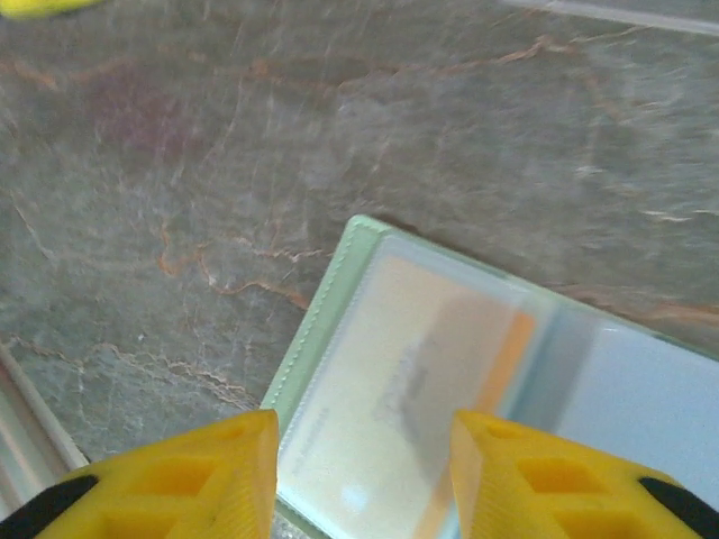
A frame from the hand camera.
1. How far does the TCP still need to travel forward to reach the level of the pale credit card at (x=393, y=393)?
Approx. 4.3 cm.
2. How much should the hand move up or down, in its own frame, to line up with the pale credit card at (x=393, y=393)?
Down by 2.8 cm.
